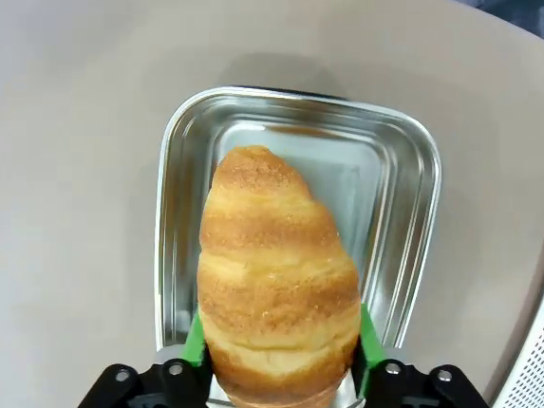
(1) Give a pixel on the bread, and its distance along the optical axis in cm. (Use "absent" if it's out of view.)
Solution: x=277, y=287, 9.8 cm
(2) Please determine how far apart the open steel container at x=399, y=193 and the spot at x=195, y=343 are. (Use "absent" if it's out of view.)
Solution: Roughly 13.5 cm.
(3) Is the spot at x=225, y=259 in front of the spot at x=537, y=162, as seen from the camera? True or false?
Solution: True.
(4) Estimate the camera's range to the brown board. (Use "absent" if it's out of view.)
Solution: absent
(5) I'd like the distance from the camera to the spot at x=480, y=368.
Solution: Roughly 22.0 cm.
